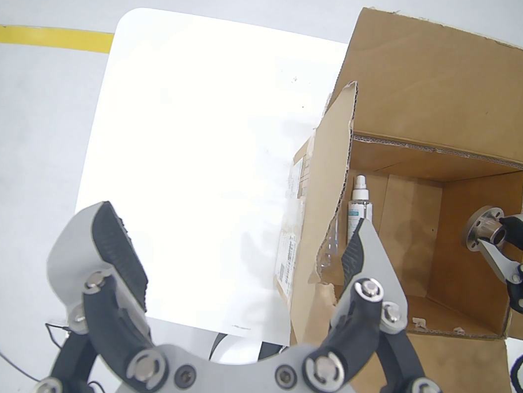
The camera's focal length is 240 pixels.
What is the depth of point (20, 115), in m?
1.076
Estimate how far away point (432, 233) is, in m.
0.438
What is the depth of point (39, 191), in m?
1.073
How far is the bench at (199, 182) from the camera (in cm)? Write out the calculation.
True size: about 59.3 cm
Opposite edges: (172, 322), (231, 22)
Size in the image = sqrt((231 - 172)^2 + (322 - 22)^2) = 306 px
Distance = focal length * true size / size in the image = 240 * 59.3 / 306 = 46.5 cm
